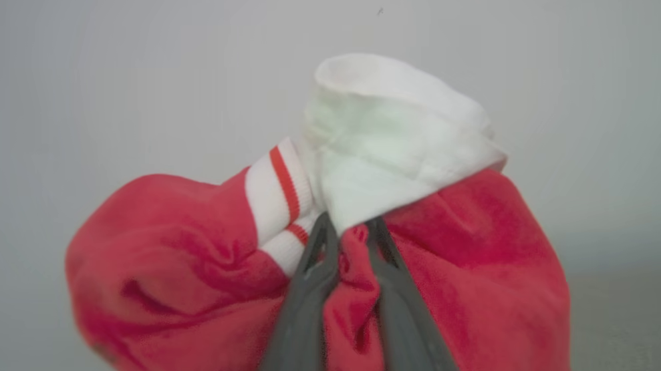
how far away is pixel (226, 107) from the camera in this shot
Approximately 17.0 inches
Depth check: which is nearer the camera, pixel (196, 133) or pixel (16, 359)?
Pixel (196, 133)
Can you tell how far pixel (548, 112) is from the camera?
Approximately 15.7 inches
I'd like the distance from the camera to pixel (639, 140).
Approximately 15.2 inches
Guess how far pixel (350, 14) is from the lens.
Approximately 14.2 inches
I want to know how far pixel (233, 26) is from the camera.
Approximately 14.9 inches
How far apart, point to point, are pixel (16, 359) and pixel (350, 14)?
Approximately 30.1 inches
